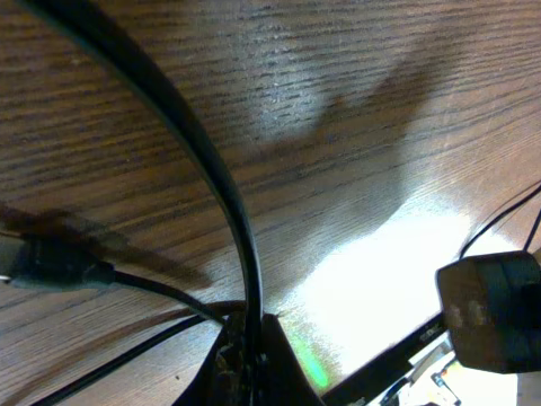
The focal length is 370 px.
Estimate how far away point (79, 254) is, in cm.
8.1
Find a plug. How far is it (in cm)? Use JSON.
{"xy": [33, 261], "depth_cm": 7.4}
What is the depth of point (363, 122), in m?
0.112
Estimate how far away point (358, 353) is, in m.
0.326
